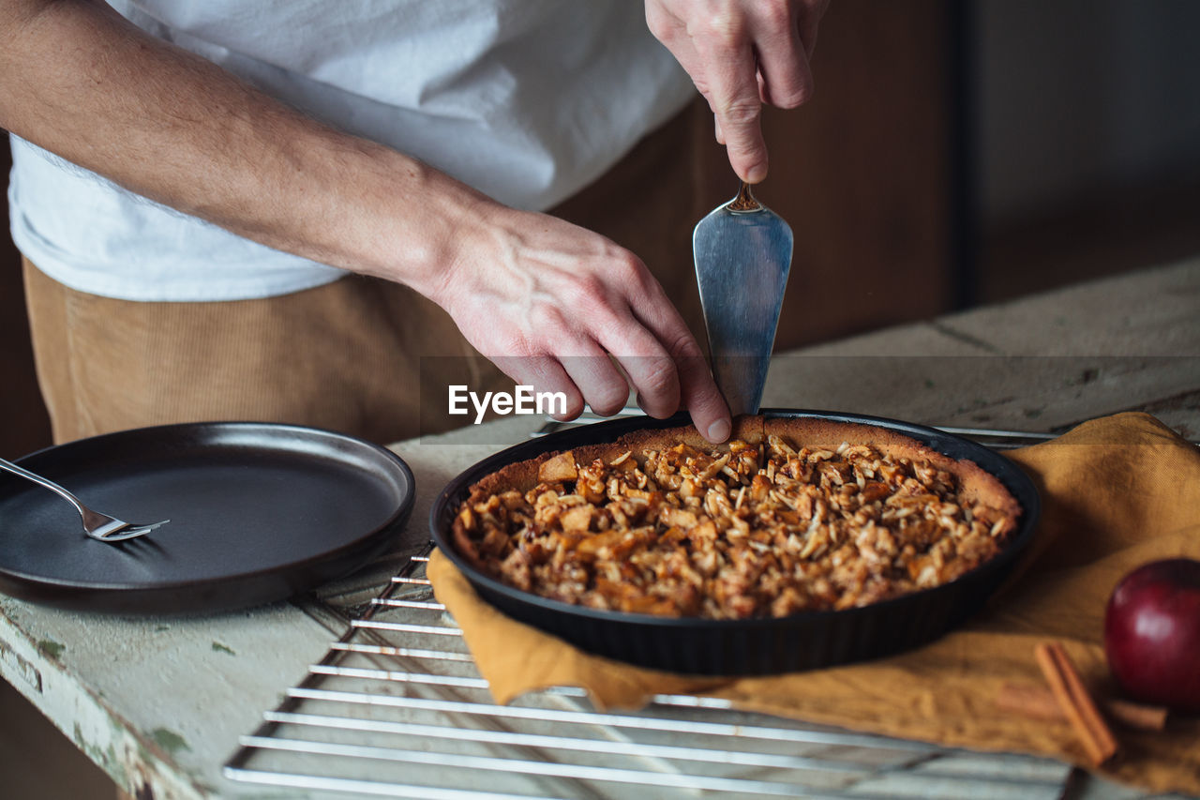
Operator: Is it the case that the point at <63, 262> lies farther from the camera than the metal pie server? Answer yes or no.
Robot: Yes
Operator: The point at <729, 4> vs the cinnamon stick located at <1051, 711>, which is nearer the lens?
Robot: The cinnamon stick located at <1051, 711>
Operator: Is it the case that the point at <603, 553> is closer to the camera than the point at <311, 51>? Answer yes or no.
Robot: Yes
